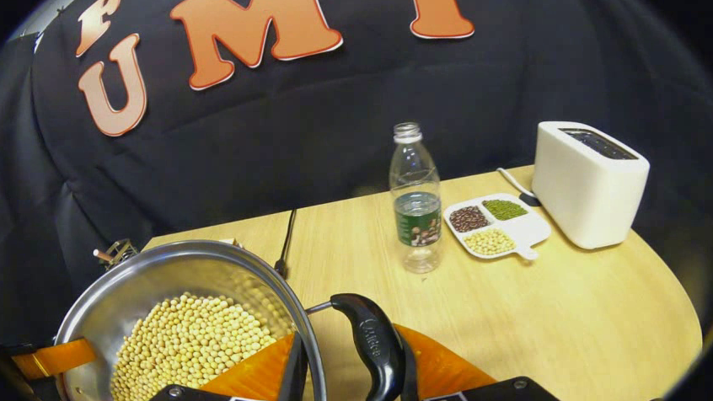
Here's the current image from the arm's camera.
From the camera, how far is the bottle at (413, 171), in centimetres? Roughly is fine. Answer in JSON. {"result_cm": 29}
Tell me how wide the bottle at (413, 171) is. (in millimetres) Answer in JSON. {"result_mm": 57}
